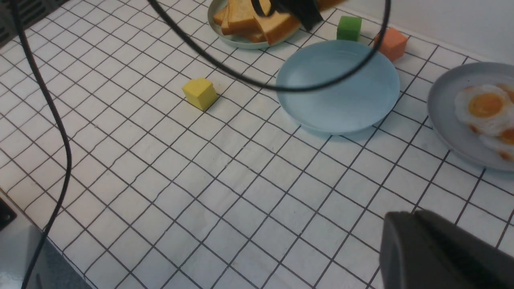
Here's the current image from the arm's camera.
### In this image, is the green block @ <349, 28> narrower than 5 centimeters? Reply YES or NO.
YES

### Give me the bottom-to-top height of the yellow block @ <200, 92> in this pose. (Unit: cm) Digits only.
3.8

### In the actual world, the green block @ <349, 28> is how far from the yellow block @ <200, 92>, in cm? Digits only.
26.8

